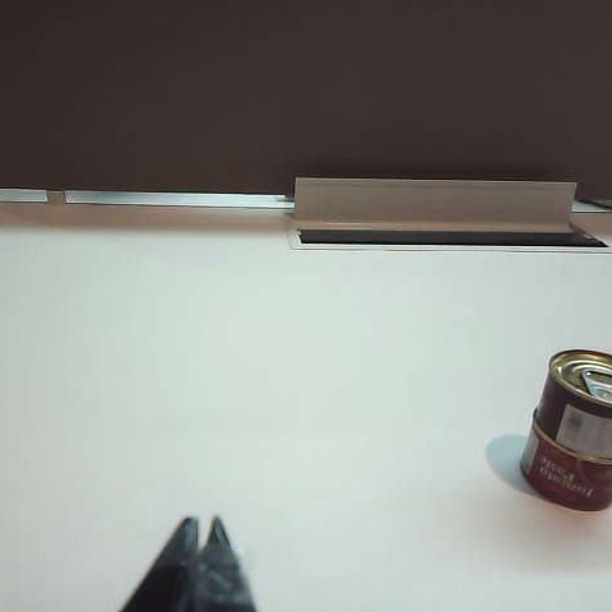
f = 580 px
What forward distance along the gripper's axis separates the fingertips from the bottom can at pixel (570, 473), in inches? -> 6.9 inches or so.
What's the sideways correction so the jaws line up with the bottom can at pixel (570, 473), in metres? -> Approximately 0.181 metres right.
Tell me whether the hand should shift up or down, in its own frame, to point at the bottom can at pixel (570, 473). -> You'd move down.
